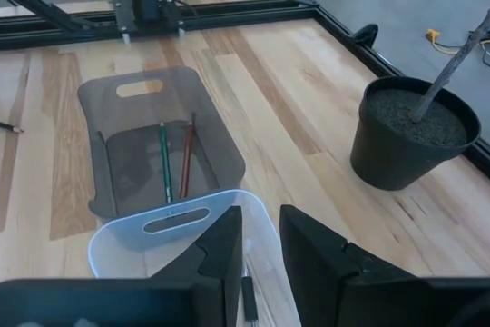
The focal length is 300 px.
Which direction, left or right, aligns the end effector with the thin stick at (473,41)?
The answer is right.
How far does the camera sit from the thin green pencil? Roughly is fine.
It's about 409mm away.
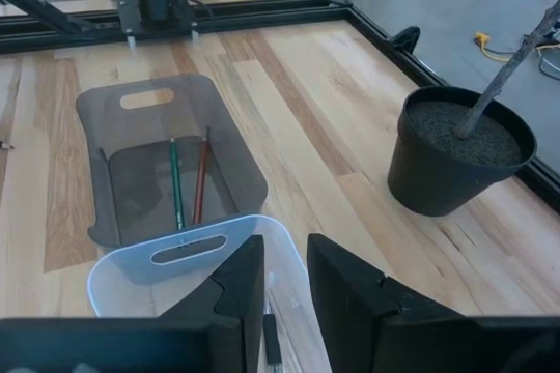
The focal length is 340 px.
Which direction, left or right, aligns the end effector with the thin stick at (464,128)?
The answer is right.
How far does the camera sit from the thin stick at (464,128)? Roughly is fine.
It's about 322mm away.
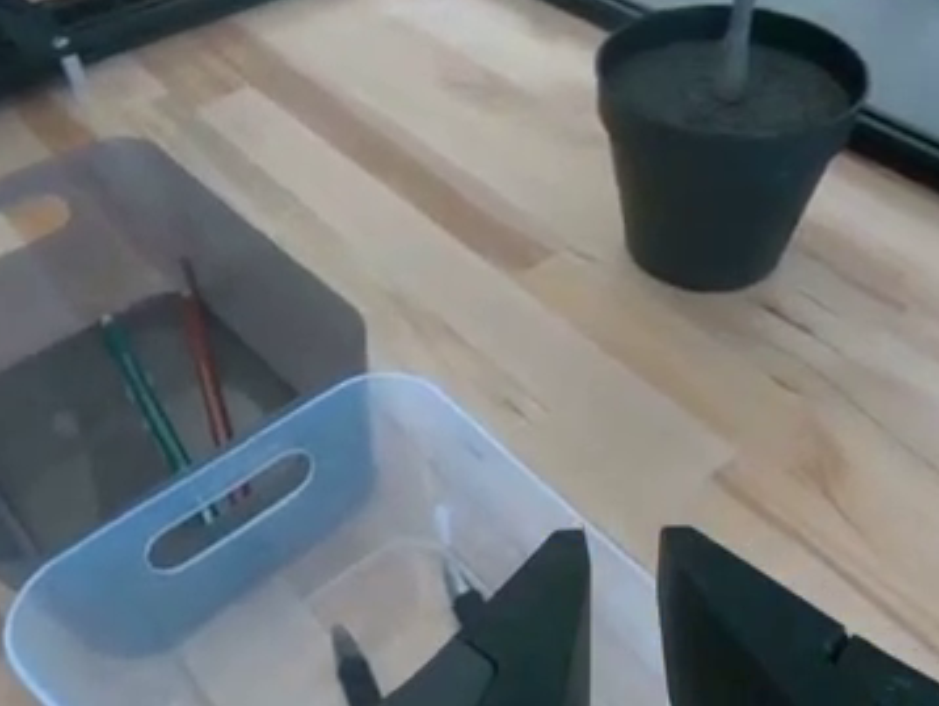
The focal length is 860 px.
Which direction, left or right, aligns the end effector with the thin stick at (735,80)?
The answer is right.
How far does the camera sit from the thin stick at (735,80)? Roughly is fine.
It's about 381mm away.
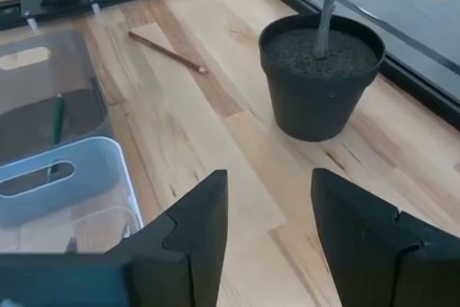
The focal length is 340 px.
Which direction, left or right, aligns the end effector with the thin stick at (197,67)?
The answer is left.
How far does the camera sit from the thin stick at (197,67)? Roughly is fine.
It's about 474mm away.
